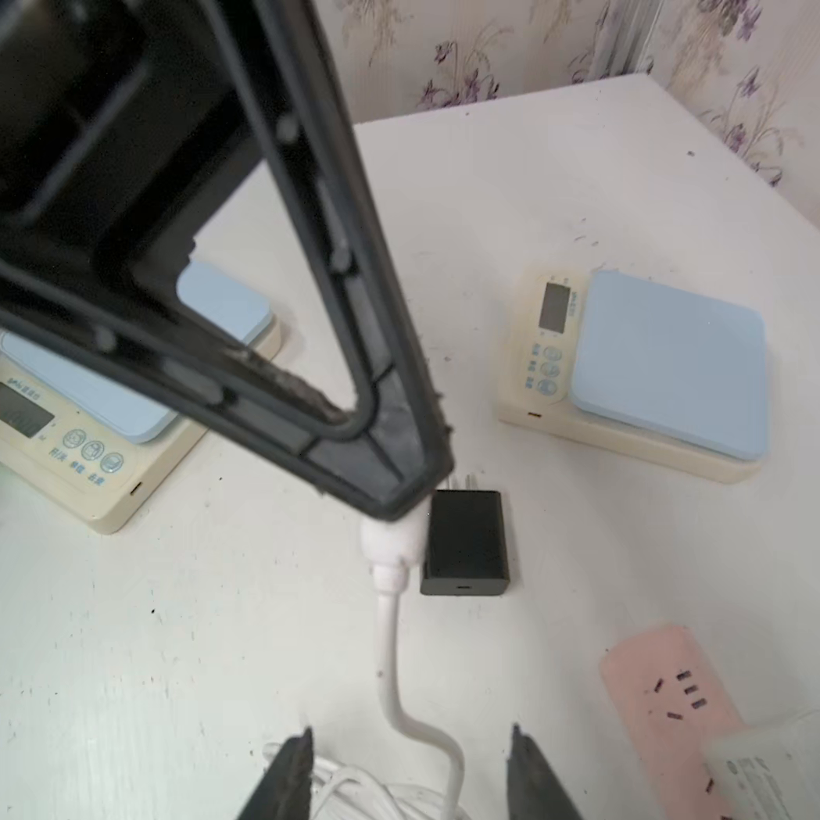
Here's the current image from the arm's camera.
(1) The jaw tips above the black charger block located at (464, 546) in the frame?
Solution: No.
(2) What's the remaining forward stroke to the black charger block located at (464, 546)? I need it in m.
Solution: 0.17 meters.
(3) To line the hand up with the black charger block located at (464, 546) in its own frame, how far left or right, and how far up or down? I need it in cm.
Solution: Right by 3 centimeters, then down by 8 centimeters.
